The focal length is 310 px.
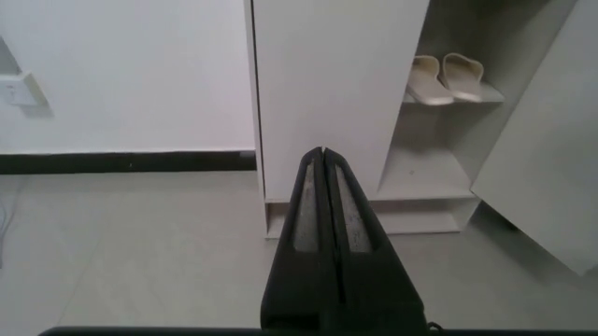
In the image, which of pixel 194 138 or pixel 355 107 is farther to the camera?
pixel 194 138

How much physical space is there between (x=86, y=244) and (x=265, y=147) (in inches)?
19.10

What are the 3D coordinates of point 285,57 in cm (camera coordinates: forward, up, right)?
(40.4, 15.1, -1.5)

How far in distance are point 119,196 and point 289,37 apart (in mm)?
623

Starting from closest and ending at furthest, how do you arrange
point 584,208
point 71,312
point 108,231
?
1. point 584,208
2. point 71,312
3. point 108,231

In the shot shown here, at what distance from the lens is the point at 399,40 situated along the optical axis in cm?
40.4

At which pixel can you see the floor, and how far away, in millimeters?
(140,244), 668 millimeters

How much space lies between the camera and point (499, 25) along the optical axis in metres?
0.55

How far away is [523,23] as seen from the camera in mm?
498

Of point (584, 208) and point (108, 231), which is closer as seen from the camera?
point (584, 208)

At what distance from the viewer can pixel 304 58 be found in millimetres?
407

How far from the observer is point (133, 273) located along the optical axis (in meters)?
0.62

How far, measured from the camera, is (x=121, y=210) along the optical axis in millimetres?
735

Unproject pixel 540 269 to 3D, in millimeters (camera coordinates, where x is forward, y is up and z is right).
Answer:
(656, -212, 529)

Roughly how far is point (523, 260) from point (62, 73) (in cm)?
108.3

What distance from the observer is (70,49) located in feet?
2.02

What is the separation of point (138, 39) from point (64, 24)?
0.13 meters

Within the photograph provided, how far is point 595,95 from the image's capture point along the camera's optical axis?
1.327 feet
